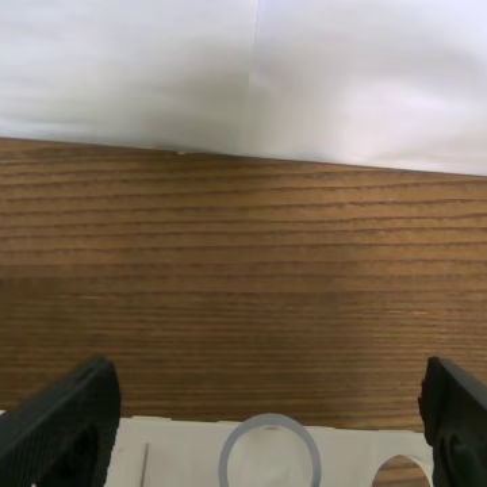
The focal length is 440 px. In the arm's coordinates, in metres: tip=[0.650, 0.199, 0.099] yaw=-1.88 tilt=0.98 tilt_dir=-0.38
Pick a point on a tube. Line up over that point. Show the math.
Tube: pixel (269, 422)
Going straight down, the gripper lands at: (243, 429)
Error right in the image ≈ 0.011 m
Error up in the image ≈ 0.004 m
Image right, in the arm's axes = (cos(yaw), sin(yaw)) = (cos(-1.88), sin(-1.88)) = (-0.304, -0.953)
Image up, in the arm's axes = (-sin(yaw), cos(yaw)) = (0.953, -0.304)
Move = error right * image right + error up * image up = 0.011 * (-0.304, -0.953) + 0.004 * (0.953, -0.304) = (0.000, -0.012) m
Goal = tip + move = (0.650, 0.199) + (0.000, -0.012) = (0.650, 0.187) m
Distance to move = sqrt(0.000^2 + (-0.012)^2) = 0.012 m
Lined up before moving (within 0.02 m)? 0.012 < 0.02, so yes
